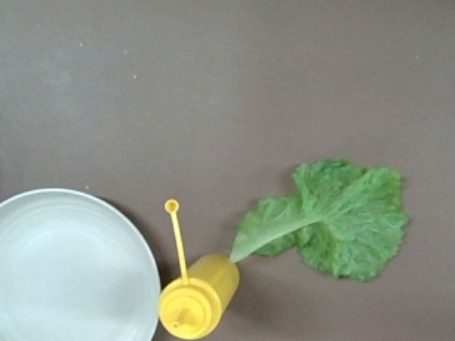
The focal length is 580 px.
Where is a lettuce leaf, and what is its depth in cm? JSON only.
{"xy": [344, 218], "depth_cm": 53.8}
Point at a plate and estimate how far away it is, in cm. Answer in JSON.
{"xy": [58, 273], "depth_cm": 56.3}
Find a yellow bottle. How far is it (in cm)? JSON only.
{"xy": [193, 303], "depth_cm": 41.6}
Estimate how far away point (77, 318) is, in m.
0.568
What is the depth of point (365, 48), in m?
0.537
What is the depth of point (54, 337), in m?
0.571
